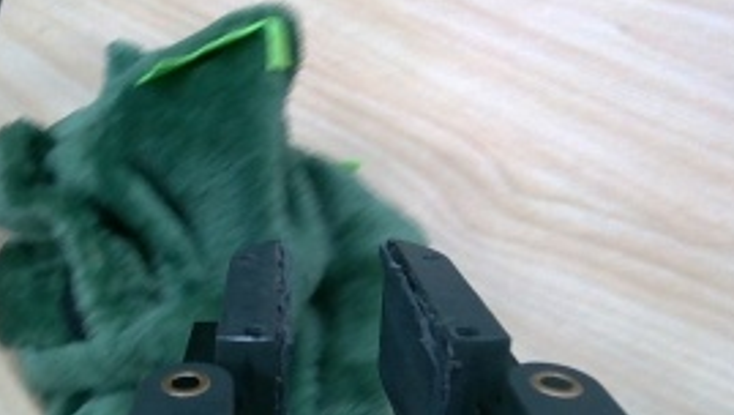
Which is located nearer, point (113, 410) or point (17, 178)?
point (113, 410)

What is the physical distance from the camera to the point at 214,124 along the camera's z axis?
150mm

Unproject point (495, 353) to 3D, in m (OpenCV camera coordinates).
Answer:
(0.016, 0.018, 0.076)

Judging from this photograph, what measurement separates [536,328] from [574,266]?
2.8 cm

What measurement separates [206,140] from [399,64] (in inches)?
6.06

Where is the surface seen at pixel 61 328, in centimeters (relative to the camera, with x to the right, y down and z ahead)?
(-8.8, 3.5, 15.9)

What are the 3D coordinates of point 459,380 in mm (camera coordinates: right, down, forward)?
(11, 22, 76)

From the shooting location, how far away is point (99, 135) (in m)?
0.160

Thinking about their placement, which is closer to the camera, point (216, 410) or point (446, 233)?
point (216, 410)

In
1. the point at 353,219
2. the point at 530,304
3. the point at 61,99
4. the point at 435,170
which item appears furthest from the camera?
the point at 61,99

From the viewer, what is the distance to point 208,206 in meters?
0.149

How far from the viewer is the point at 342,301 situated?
0.162 metres

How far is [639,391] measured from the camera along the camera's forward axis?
17.8 centimetres

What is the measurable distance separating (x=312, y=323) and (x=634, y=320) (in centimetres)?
10.5

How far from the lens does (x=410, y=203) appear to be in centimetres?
23.0

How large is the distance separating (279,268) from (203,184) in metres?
0.066

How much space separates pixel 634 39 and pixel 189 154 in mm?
216

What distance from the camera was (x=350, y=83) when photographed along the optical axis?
0.280 metres

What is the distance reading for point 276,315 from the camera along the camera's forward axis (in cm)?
7.9

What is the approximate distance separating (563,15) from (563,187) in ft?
0.359

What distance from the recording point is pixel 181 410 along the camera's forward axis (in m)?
0.061

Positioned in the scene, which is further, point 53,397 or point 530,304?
point 530,304

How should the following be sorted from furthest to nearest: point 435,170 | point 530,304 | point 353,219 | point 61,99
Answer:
point 61,99 → point 435,170 → point 530,304 → point 353,219
